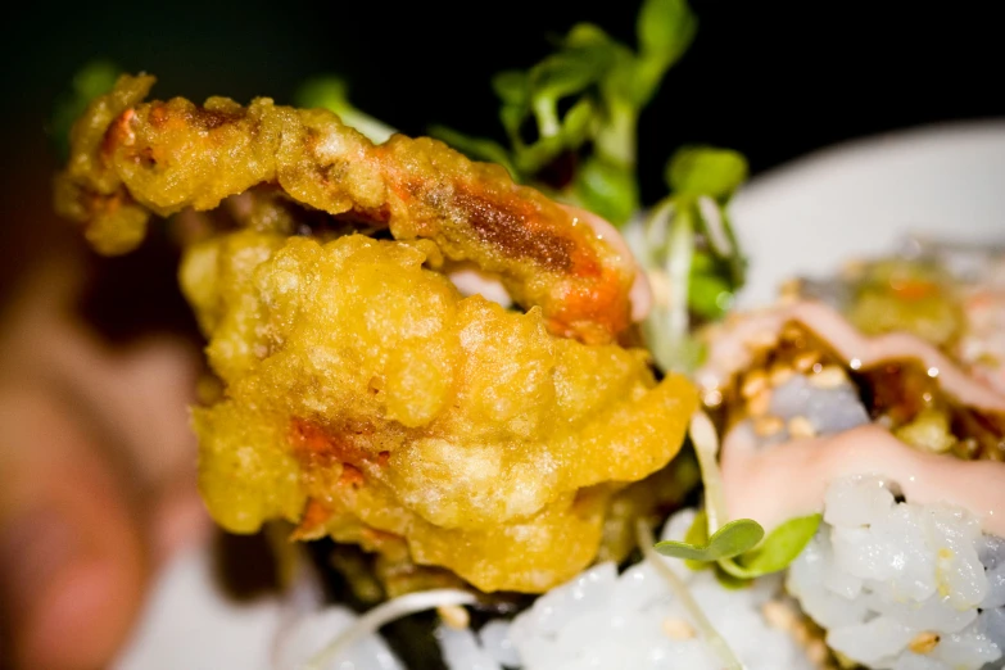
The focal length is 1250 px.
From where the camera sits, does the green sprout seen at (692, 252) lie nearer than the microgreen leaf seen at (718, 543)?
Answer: No.
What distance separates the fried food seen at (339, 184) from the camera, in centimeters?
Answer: The camera is 11.8cm from the fried food seen at (339, 184).
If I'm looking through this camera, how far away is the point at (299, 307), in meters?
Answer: Its depth is about 0.118m.
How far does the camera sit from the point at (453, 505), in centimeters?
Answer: Around 12.0cm.
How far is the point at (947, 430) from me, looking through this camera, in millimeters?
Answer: 134mm or so.
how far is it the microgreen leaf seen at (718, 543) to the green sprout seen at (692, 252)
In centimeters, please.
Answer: roughly 4.7cm
